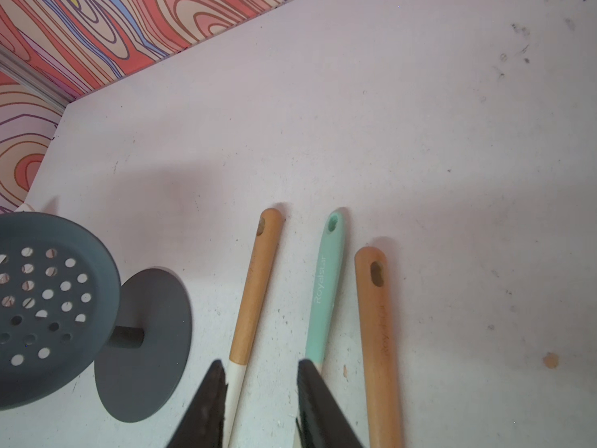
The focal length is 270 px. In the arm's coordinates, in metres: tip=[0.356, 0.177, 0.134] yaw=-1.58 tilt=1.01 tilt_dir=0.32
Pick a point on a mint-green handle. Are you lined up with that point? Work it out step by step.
Mint-green handle: at (333, 235)
Spot straight below the gripper: (343, 371)
Gap right in the picture ≈ 0.008 m (measured parallel to the ground, though from here the point appears left of the landing spot)
Gap up in the picture ≈ 0.093 m
Picture right, in the arm's axes = (cos(yaw), sin(yaw)) = (cos(-1.58), sin(-1.58)) = (-0.009, -1.000)
Picture up, in the arm's axes = (-sin(yaw), cos(yaw)) = (1.000, -0.009)
Move = gap right × picture right + gap up × picture up = 0.008 × (-0.009, -1.000) + 0.093 × (1.000, -0.009) = (0.093, -0.009) m
Goal = tip + move = (0.356, 0.177) + (0.093, -0.009) = (0.449, 0.168) m
Distance to move = √(0.093² + (-0.009)²) = 0.093 m
Lined up (within 0.02 m)? 0.093 ≥ 0.02, so no
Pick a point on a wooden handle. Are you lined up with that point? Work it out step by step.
Wooden handle: at (376, 324)
Spot straight below the gripper: (343, 371)
Gap right in the picture ≈ 0.030 m
Gap up in the picture ≈ 0.027 m
Picture right, in the arm's axes = (cos(yaw), sin(yaw)) = (cos(-1.58), sin(-1.58)) = (-0.009, -1.000)
Picture up, in the arm's axes = (-sin(yaw), cos(yaw)) = (1.000, -0.009)
Move = gap right × picture right + gap up × picture up = 0.030 × (-0.009, -1.000) + 0.027 × (1.000, -0.009) = (0.027, -0.030) m
Goal = tip + move = (0.356, 0.177) + (0.027, -0.030) = (0.383, 0.147) m
Distance to move = √(0.027² + (-0.030)²) = 0.040 m
Lined up (within 0.02 m)? 0.040 ≥ 0.02, so no
